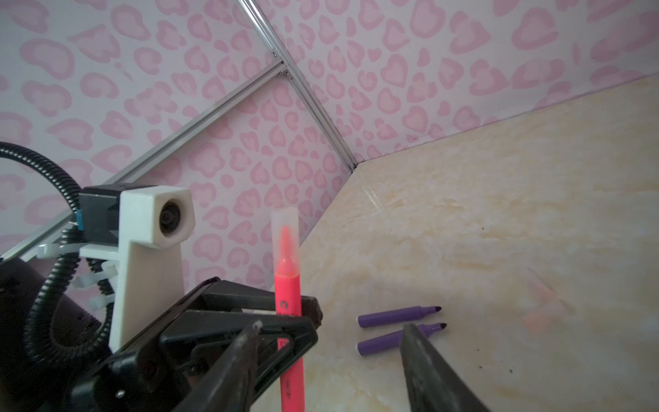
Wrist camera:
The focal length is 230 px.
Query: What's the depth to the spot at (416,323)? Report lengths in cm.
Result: Approx. 30.3cm
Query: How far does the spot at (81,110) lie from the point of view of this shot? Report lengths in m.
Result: Approx. 0.472m
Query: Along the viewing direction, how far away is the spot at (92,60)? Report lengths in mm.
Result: Approx. 486mm
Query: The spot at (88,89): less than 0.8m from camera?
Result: Yes
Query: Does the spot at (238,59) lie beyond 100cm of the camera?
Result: No
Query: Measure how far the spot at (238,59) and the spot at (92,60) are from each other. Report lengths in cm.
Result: Approx. 31.8cm
